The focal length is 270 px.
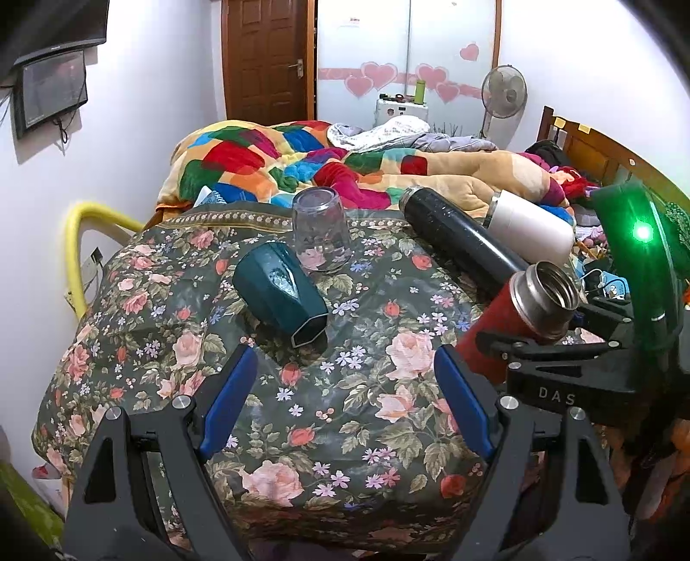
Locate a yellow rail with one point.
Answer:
(73, 248)

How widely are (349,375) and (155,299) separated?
287 mm

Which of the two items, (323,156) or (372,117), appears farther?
(372,117)

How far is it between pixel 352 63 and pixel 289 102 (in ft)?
2.895

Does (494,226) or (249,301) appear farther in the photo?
(494,226)

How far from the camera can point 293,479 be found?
15.8 centimetres

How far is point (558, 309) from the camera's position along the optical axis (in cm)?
12.1

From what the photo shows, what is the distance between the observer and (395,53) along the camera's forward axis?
1.437 metres

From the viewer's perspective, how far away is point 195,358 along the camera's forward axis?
0.258 meters

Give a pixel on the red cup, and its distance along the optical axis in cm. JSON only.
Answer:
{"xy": [517, 319], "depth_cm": 14.0}

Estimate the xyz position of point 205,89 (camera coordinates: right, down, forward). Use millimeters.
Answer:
(-1292, -1735, 1728)

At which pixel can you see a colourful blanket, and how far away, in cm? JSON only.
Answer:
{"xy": [302, 160], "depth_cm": 80.0}

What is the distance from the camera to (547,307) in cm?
12.5

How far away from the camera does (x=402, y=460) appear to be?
0.170 m

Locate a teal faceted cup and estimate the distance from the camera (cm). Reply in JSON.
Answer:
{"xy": [280, 294], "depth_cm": 21.7}

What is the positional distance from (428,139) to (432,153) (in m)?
0.079

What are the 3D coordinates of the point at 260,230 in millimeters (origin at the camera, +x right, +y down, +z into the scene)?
(-168, -94, 500)

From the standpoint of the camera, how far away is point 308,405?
0.671ft

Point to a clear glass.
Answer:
(321, 235)

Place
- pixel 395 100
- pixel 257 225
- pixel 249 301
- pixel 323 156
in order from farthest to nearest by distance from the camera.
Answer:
pixel 395 100, pixel 323 156, pixel 257 225, pixel 249 301

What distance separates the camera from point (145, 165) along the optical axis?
45.42 inches

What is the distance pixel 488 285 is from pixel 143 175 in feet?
5.687
